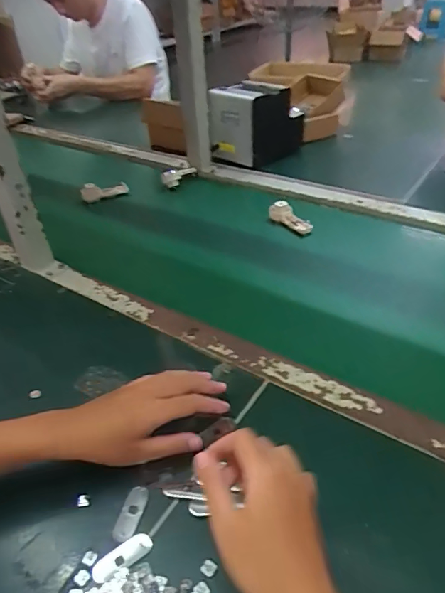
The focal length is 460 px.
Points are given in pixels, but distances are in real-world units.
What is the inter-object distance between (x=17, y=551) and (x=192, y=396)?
198 mm

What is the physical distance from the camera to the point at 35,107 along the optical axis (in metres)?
1.51

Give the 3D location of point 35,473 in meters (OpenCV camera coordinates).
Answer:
(-0.178, 0.169, 0.436)

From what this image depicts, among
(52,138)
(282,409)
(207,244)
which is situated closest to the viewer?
(282,409)

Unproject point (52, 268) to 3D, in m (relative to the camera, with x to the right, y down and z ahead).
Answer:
(-0.267, -0.044, 0.716)

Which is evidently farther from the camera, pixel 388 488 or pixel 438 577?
pixel 388 488

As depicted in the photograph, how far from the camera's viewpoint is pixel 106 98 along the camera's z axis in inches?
60.21

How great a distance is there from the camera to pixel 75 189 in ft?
3.17

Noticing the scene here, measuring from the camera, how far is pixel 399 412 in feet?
1.56

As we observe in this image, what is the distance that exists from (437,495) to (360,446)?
0.07 metres

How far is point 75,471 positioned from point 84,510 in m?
0.04

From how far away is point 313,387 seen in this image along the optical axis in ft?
1.67

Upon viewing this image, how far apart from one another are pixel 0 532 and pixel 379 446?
35.3 centimetres

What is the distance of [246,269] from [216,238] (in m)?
0.10

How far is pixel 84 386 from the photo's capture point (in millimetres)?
529

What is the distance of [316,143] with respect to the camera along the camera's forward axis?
1.13 meters

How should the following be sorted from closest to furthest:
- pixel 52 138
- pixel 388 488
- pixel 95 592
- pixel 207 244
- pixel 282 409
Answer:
pixel 95 592
pixel 388 488
pixel 282 409
pixel 207 244
pixel 52 138

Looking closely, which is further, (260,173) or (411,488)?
(260,173)

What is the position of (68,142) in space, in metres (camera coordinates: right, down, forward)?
(-0.404, -0.404, 1.199)

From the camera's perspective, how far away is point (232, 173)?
97.9 cm

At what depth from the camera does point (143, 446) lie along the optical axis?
0.42m

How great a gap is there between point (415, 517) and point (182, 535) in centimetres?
19.9
